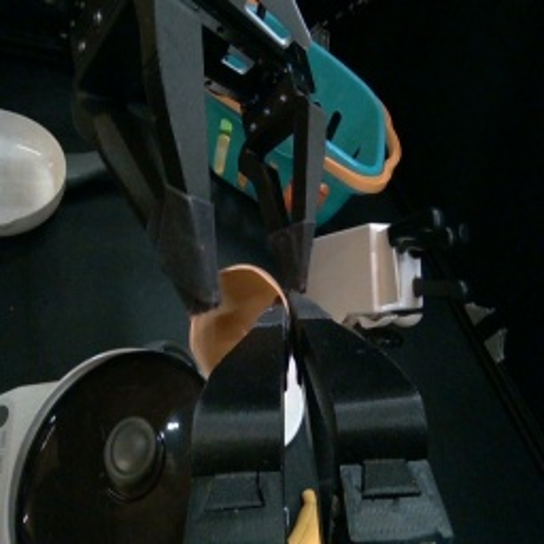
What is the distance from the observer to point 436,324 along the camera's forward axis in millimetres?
508

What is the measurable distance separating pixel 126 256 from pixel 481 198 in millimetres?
539

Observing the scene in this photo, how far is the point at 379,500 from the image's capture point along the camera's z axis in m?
0.067

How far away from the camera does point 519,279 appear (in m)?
0.513

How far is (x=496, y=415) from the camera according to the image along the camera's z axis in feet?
1.501

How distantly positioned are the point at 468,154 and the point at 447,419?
332mm

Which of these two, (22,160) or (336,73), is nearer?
(22,160)

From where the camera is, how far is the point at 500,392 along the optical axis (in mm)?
485

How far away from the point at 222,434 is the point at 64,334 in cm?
29.4

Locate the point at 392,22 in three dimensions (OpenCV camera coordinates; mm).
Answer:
(229, -358, 629)

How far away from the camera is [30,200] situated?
1.139 feet

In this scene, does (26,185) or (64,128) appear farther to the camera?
(64,128)

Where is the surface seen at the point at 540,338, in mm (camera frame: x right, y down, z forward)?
(408, 75, 500)

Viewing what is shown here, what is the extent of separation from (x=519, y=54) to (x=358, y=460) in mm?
585

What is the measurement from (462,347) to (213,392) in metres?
0.527

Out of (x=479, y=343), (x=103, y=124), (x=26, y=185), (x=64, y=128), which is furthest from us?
(x=479, y=343)

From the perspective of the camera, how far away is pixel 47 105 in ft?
1.448

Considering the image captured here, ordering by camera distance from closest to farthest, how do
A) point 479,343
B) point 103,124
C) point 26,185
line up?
point 103,124 → point 26,185 → point 479,343

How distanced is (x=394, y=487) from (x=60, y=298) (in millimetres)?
339

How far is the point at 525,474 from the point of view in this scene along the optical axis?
0.425m

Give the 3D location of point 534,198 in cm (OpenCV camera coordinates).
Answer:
(38.3, -8.1, 48.1)

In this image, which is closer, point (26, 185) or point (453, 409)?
point (26, 185)

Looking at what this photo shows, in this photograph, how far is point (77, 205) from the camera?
38.0 centimetres
